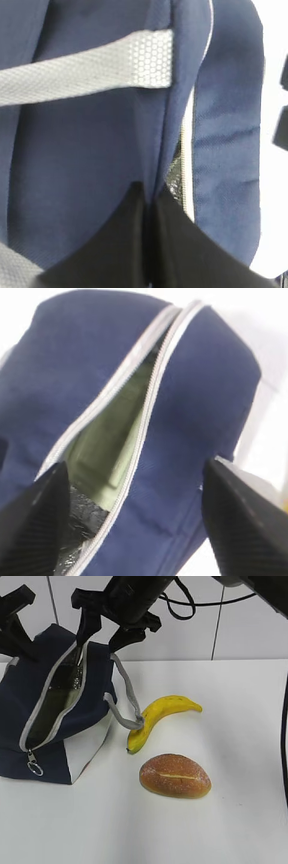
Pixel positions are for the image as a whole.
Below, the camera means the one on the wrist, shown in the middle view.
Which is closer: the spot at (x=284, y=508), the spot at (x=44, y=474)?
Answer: The spot at (x=44, y=474)
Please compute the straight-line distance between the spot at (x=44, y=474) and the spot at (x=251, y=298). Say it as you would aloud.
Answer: Twenty-eight centimetres
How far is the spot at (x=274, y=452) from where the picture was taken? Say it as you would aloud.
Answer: Twenty-eight centimetres
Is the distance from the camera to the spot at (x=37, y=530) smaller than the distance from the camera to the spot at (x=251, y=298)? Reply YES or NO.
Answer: YES
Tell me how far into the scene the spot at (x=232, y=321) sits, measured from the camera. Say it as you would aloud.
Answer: Thirty centimetres
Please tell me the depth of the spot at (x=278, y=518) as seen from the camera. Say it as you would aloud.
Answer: Eight centimetres
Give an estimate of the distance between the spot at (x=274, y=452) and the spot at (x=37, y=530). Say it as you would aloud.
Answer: Twenty-five centimetres
